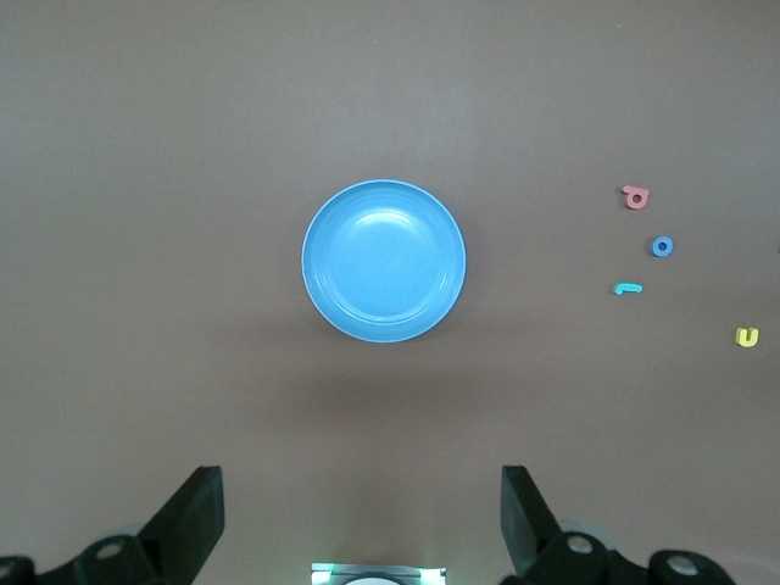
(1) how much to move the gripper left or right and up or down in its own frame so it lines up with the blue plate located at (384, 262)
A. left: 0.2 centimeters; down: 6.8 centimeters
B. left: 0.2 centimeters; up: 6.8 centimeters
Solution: B
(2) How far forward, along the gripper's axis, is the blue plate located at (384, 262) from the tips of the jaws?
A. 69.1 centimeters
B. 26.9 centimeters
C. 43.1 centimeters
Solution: C
